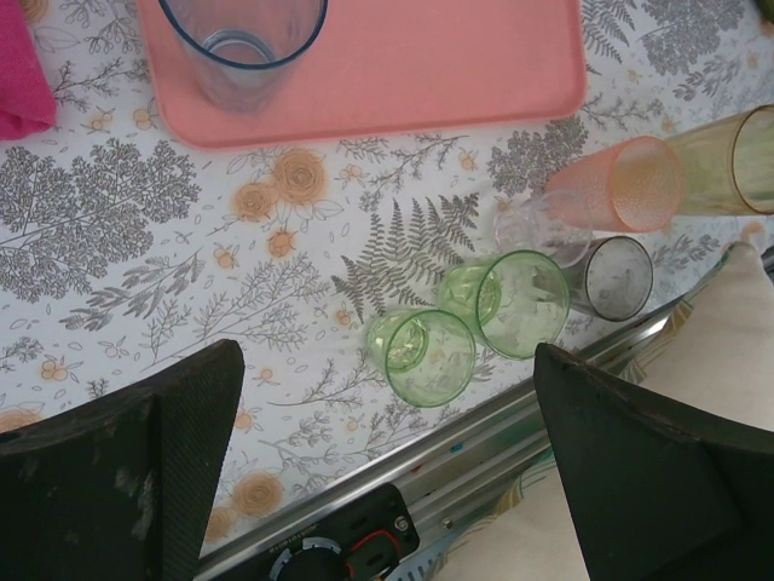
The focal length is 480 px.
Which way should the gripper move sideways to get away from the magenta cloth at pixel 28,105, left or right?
right
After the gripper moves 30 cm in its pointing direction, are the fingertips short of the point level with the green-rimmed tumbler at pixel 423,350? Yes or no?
No.
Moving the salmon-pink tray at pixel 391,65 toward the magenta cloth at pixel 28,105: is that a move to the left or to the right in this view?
left
